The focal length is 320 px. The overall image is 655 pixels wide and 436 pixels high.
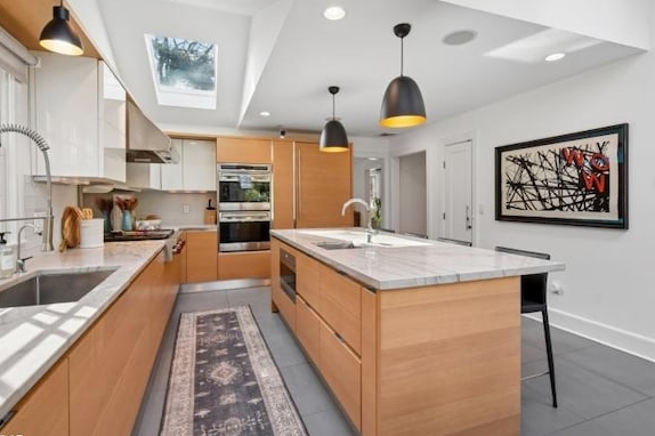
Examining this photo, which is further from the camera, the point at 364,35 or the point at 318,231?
the point at 318,231

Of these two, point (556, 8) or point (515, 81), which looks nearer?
point (556, 8)

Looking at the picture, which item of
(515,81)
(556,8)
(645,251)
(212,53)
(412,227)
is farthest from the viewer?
(412,227)

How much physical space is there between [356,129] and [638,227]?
359 centimetres

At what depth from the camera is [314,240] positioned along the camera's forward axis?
263 cm

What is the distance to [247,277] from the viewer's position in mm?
4534

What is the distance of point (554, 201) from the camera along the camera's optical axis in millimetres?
3102

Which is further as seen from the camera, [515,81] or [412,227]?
[412,227]

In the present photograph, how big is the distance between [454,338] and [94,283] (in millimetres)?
1805

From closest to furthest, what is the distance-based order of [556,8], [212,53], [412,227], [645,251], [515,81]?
[556,8]
[645,251]
[515,81]
[212,53]
[412,227]

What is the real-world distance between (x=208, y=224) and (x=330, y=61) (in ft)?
10.6

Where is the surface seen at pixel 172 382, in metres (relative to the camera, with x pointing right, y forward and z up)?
(-1.02, 2.14, -1.08)

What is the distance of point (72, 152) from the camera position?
1.98 m

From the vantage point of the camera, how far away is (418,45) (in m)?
2.32

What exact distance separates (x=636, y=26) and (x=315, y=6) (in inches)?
95.8

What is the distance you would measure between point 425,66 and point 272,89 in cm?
147

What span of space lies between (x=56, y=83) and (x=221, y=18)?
1542 millimetres

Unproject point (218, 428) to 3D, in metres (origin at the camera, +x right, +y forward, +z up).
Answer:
(-0.58, 1.73, -1.11)

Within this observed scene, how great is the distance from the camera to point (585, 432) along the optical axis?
67.1 inches

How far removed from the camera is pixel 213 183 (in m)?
4.79

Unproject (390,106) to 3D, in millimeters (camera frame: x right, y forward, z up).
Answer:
(396, 1983, 699)

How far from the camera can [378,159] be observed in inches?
243

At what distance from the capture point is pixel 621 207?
261cm
